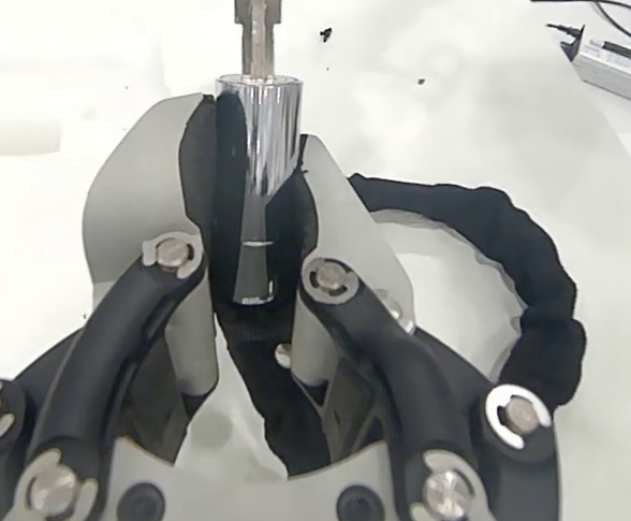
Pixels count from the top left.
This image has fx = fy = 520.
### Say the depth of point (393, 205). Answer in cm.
27.6 cm

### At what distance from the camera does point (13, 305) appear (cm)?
18.6 cm

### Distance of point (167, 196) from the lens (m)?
0.086 m

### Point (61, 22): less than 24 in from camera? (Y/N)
Y

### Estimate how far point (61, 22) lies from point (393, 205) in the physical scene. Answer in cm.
24.4 cm

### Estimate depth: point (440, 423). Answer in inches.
2.8 in

